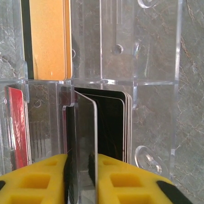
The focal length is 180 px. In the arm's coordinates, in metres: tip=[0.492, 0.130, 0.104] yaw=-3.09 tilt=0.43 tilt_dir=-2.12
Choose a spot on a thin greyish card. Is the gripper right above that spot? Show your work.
Thin greyish card: pixel (85, 137)
Spot straight below the gripper: (80, 161)
Gap right in the picture ≈ 0.000 m
Gap up in the picture ≈ 0.016 m
Picture right, in the arm's axes = (cos(yaw), sin(yaw)) = (cos(-3.09), sin(-3.09)) = (-0.999, -0.052)
Picture up, in the arm's axes = (-sin(yaw), cos(yaw)) = (0.052, -0.999)
Move = gap right × picture right + gap up × picture up = 0.000 × (-0.999, -0.052) + 0.016 × (0.052, -0.999) = (0.001, -0.016) m
Target = tip + move = (0.492, 0.130) + (0.001, -0.016) = (0.493, 0.114) m
Distance to move = √(0.001² + (-0.016)²) = 0.016 m
Lined up (within 0.02 m)? 0.016 < 0.02, so yes
